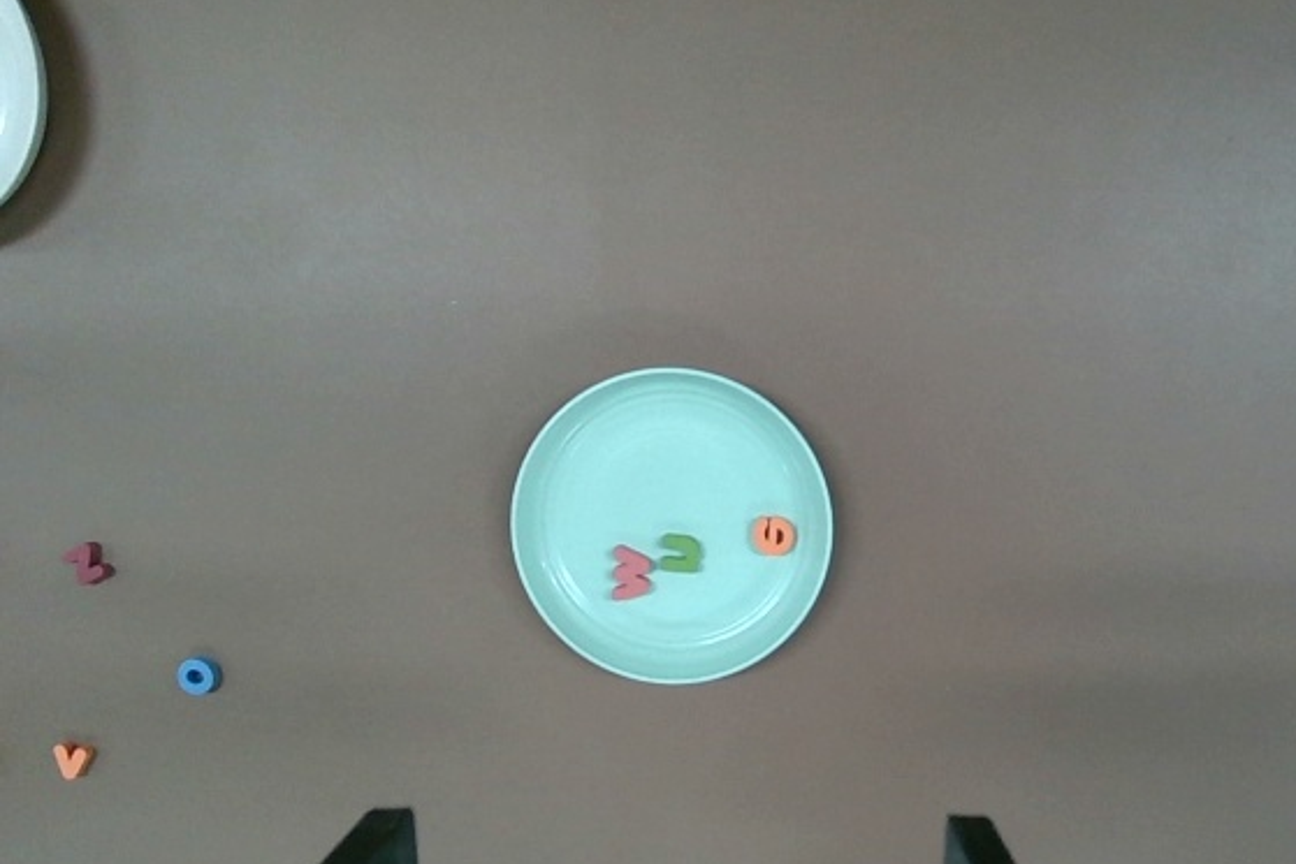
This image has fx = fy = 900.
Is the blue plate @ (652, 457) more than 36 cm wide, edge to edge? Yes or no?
No.
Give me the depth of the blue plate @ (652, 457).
57 cm.
